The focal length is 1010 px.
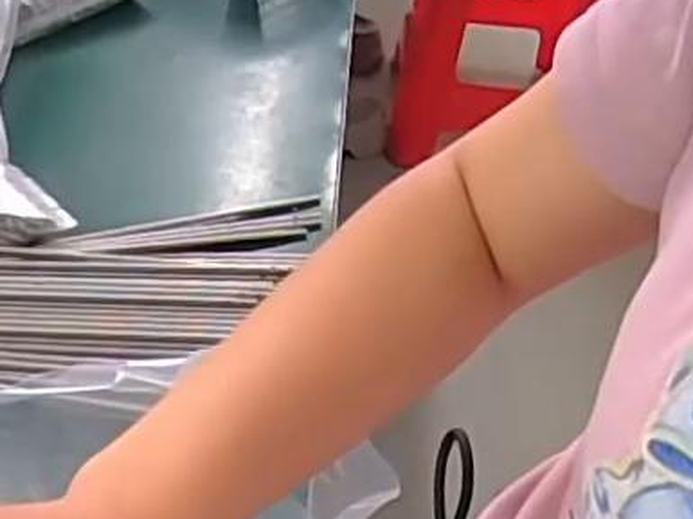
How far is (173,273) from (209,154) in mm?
160

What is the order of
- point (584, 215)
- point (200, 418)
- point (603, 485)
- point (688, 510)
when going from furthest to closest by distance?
1. point (584, 215)
2. point (200, 418)
3. point (603, 485)
4. point (688, 510)

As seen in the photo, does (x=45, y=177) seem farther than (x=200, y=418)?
Yes

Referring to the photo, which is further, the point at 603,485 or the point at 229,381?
the point at 229,381

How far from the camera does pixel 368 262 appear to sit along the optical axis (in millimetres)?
361

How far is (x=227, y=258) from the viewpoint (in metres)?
0.72

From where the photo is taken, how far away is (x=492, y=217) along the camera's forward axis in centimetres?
36.4

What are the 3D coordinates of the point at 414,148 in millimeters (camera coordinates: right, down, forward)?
(123, -202, 1839)

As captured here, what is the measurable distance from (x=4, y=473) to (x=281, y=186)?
30.9cm

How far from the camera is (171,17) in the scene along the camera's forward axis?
0.95m

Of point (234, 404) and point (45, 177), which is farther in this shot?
point (45, 177)

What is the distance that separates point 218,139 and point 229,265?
0.16 meters

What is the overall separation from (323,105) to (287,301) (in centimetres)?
54.9

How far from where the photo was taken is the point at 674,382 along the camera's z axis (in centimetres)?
25.0

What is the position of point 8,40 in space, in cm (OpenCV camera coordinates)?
(-29.3, -18.9, 85.9)

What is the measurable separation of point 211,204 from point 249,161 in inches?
1.90

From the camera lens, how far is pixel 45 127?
2.703 feet

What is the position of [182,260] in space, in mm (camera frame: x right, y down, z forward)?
(-116, 0, 711)

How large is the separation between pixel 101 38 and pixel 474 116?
1.04 meters

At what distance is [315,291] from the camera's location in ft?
1.16

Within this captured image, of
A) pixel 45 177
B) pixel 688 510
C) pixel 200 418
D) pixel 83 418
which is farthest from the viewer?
pixel 45 177

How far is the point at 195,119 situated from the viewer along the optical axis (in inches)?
33.27

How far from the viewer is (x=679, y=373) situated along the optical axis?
9.81 inches
